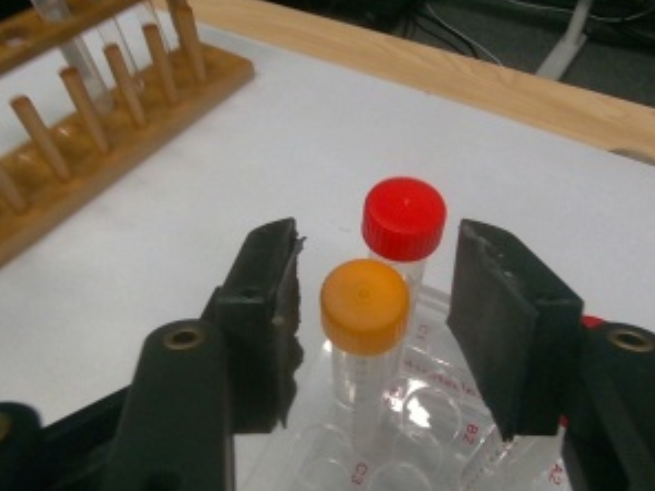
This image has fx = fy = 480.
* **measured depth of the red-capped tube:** 11.8 cm
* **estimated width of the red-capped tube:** 2.0 cm
